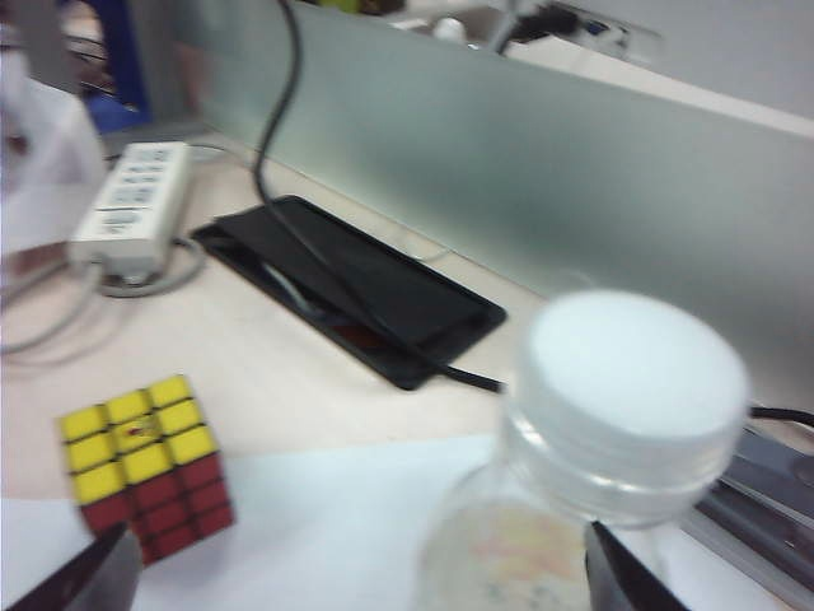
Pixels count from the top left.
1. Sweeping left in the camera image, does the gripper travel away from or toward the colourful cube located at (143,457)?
Toward.
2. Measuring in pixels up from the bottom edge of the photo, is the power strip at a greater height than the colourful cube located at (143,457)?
Yes.
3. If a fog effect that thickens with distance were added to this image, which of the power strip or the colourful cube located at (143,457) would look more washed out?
The power strip.
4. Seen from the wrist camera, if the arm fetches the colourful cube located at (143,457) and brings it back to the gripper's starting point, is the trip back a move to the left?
No.
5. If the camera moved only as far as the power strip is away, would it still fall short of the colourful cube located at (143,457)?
No.
